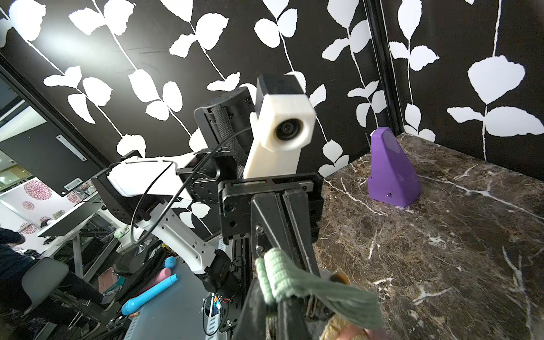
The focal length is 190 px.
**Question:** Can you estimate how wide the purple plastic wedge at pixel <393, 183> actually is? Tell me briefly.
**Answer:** About 10.7 cm.

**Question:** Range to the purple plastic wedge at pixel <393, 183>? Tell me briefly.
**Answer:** 49.0 cm, roughly.

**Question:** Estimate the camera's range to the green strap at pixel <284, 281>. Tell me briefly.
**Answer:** That's 8.1 cm.

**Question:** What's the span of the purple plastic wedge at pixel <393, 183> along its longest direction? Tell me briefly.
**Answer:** I make the purple plastic wedge at pixel <393, 183> about 16.2 cm.

